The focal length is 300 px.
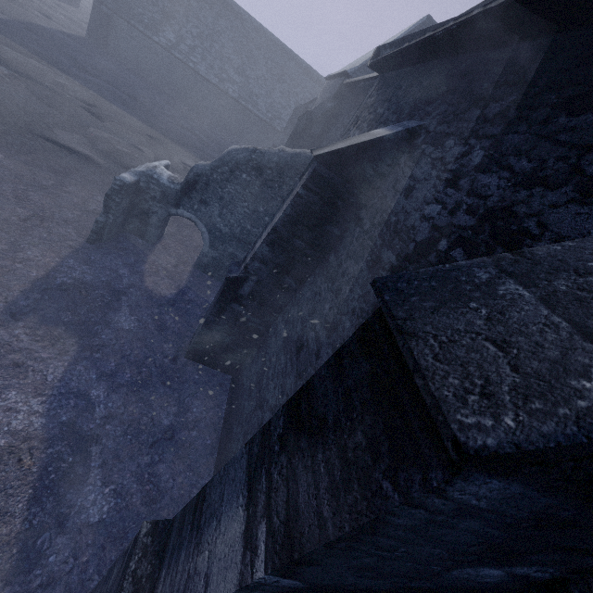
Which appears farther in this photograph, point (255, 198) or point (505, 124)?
point (255, 198)

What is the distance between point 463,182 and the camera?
2.80 m

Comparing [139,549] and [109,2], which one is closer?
[139,549]

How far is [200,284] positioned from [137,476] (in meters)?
5.18

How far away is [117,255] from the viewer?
7.52m

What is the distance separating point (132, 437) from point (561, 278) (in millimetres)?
5572

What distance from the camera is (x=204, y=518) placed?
1.71 meters

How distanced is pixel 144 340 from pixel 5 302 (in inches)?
89.6

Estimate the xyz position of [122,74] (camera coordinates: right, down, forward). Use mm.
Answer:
(-12744, -16279, 21750)

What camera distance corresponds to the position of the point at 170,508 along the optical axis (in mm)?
4297

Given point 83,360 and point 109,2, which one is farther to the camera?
point 109,2

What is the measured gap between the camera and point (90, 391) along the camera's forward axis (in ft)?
15.9

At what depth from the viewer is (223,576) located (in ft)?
4.15

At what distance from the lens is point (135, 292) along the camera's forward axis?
6.96m

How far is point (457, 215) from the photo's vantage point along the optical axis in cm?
267

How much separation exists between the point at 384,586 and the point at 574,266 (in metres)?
1.37

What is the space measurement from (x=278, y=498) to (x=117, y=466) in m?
4.35

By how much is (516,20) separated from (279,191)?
557cm

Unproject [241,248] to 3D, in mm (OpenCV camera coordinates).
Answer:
(-1610, -1393, 8656)

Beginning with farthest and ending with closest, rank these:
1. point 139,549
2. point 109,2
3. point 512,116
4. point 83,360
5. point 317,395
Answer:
point 109,2
point 83,360
point 512,116
point 139,549
point 317,395

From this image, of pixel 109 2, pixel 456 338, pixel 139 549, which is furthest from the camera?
pixel 109 2

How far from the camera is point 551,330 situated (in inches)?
29.9

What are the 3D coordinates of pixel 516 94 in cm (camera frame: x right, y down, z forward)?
(202, -185, 272)
